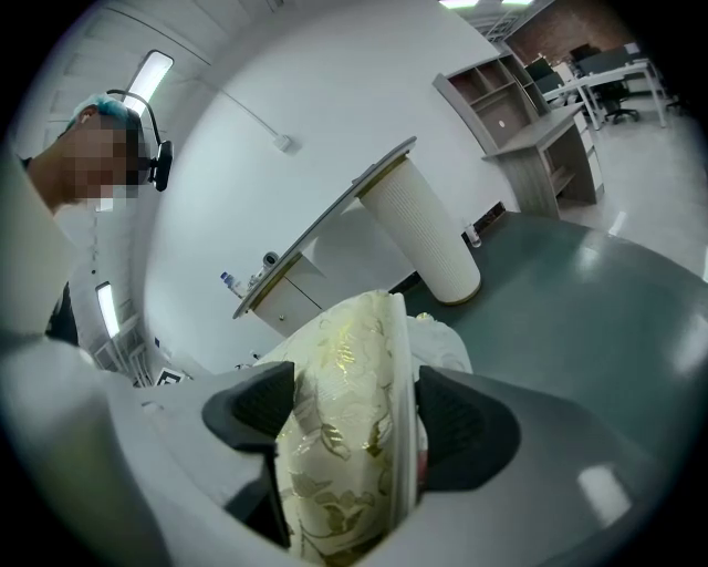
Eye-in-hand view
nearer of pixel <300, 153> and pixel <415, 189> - Pixel <415, 189>
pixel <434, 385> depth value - 6.3cm
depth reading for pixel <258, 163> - 95.0cm
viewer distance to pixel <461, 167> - 89.8cm
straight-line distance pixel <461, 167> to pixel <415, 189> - 82.1cm
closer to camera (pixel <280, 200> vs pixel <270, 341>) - Pixel <280, 200>
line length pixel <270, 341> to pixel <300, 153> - 173.5cm
